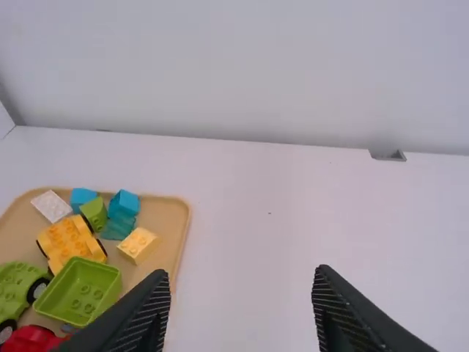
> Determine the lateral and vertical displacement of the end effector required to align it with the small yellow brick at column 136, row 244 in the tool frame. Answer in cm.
To line the gripper up with the small yellow brick at column 136, row 244 in its own frame, it should move 13.3 centimetres to the left and 16.3 centimetres down.
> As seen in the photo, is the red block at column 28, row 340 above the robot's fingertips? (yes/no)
No.
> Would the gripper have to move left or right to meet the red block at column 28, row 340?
That's left.
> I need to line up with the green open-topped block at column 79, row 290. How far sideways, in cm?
17.9 centimetres to the left to line up with the green open-topped block at column 79, row 290.
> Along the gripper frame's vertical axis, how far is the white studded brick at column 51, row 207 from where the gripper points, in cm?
The up/down offset of the white studded brick at column 51, row 207 from the tool axis, in the end effector's frame, is 14.6 centimetres down.
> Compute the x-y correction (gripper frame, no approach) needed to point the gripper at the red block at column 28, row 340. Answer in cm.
The sideways and vertical offset from the gripper's axis to the red block at column 28, row 340 is 20.4 centimetres to the left and 18.7 centimetres down.
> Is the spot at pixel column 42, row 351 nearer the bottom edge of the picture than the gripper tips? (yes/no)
Yes.
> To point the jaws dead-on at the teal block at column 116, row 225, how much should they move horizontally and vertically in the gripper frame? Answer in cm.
The in-plane displacement from the gripper axis to the teal block at column 116, row 225 amounts to 17.0 centimetres to the left and 15.6 centimetres down.
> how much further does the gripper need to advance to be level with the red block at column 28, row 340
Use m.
Estimated 0.107 metres.
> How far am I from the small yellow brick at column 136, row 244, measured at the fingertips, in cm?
The gap is 30.4 centimetres.
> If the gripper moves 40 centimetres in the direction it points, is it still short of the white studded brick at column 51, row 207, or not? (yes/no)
No.
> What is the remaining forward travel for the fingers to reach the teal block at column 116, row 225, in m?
Estimated 0.252 metres.
